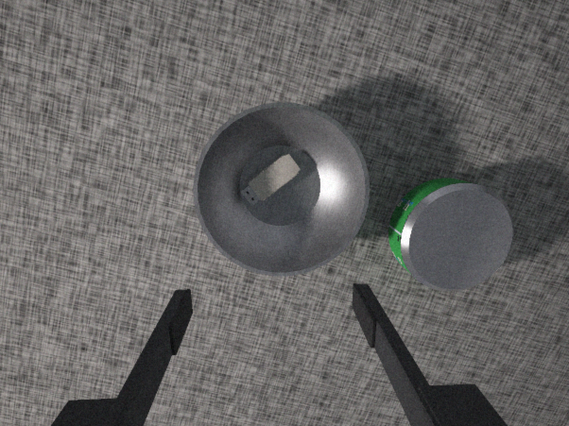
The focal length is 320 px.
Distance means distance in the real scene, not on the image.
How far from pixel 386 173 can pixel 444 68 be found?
0.087m

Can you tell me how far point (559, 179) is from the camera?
0.884ft

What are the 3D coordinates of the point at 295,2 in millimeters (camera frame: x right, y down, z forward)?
(8, -149, 229)

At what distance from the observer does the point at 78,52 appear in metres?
0.230

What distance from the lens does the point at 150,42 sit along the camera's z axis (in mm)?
230

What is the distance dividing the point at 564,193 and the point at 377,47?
197 mm

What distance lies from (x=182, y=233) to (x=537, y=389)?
0.365 meters

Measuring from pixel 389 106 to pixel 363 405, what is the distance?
0.900 ft

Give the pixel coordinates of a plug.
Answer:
[270,179]

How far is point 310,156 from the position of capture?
25.0cm

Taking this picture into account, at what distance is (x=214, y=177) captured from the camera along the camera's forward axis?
0.234 meters

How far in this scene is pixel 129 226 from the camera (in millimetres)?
262

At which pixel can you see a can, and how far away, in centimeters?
[451,233], 23.9 centimeters

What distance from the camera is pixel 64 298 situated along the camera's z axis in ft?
0.899

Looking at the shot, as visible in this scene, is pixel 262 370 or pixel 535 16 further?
pixel 262 370

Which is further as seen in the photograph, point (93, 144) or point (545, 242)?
point (545, 242)

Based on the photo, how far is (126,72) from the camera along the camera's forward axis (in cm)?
23.4

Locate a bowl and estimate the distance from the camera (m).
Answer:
(296, 209), 0.261 m

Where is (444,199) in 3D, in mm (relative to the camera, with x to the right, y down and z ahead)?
(114, -9, 232)
